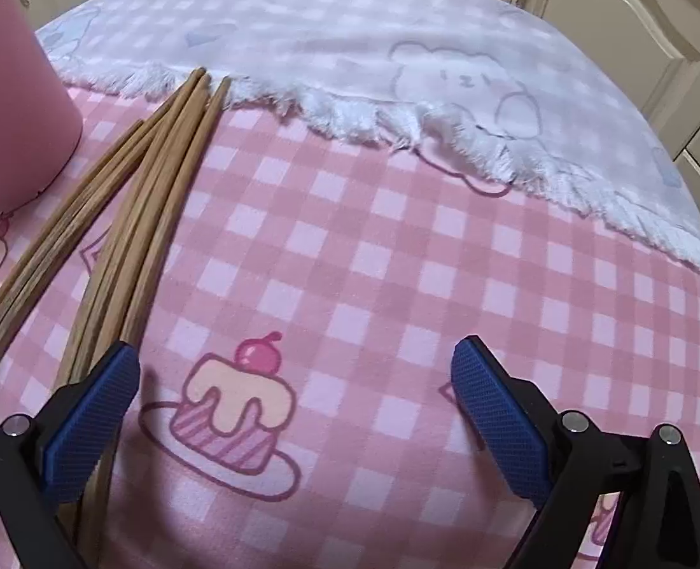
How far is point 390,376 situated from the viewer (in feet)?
0.41

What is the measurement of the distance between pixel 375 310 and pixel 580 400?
8.4cm

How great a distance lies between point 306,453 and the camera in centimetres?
11.3

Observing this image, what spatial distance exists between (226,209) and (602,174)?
0.17 meters

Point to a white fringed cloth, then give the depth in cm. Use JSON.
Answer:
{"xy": [357, 30], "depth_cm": 18.7}

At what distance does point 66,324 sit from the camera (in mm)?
121

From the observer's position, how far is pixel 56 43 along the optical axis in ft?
0.62

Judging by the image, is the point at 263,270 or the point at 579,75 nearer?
the point at 263,270

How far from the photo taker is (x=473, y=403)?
10.6 cm

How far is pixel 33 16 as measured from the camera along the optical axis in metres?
0.60

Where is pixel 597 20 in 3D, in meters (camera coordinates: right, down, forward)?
(0.421, -0.393, 0.431)

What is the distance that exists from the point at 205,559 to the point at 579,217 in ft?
0.63

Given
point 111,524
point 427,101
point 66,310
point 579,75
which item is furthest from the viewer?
point 579,75

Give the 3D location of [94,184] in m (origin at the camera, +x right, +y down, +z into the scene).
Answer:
(-0.110, -0.041, 0.141)

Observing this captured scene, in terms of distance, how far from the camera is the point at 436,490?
0.11 m

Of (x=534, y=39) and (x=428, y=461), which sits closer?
(x=428, y=461)

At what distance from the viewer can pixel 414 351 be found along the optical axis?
127 mm

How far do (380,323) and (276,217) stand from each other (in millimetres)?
55
